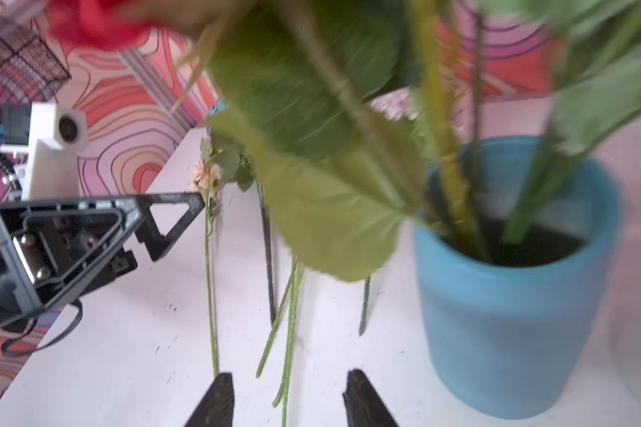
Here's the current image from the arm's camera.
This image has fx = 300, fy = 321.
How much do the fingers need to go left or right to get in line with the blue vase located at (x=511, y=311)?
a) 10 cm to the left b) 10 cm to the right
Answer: b
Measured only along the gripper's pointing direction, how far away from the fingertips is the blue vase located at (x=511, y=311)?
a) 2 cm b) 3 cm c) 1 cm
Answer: b
